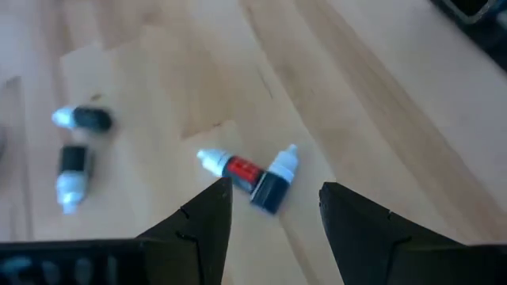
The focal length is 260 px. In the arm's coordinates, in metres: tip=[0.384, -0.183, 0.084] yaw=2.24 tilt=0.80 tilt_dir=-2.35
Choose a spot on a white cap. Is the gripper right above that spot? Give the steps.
White cap: pixel (283, 165)
Spot straight below the gripper: (283, 216)
Gap right in the image ≈ 0.002 m
Gap up in the image ≈ 0.030 m
Image right, in the arm's axes = (cos(yaw), sin(yaw)) = (cos(2.24), sin(2.24)) = (-0.620, 0.784)
Image up, in the arm's axes = (-sin(yaw), cos(yaw)) = (-0.784, -0.620)
Move = gap right × image right + gap up × image up = 0.002 × (-0.620, 0.784) + 0.030 × (-0.784, -0.620) = (-0.025, -0.017) m
New position = tip + move = (0.384, -0.183) + (-0.025, -0.017) = (0.359, -0.200) m
Distance to move = √((-0.025)² + (-0.017)²) = 0.030 m
Lined up (within 0.02 m)? 0.030 ≥ 0.02, so no
